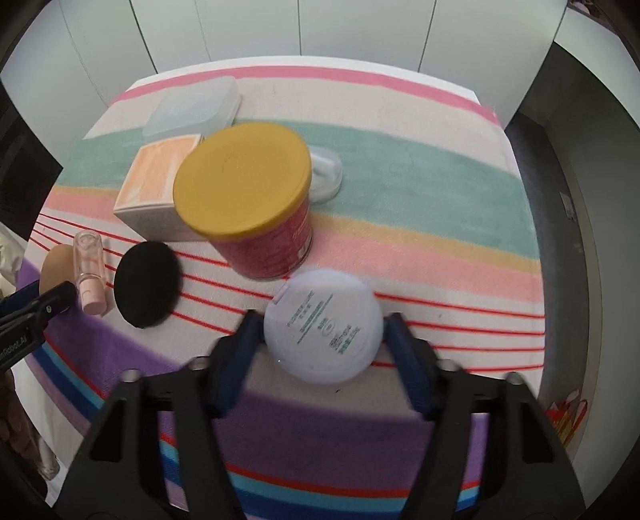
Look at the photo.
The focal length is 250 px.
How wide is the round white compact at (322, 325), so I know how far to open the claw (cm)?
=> 5.6 cm
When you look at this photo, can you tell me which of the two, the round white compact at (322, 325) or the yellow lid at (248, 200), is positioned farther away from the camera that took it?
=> The round white compact
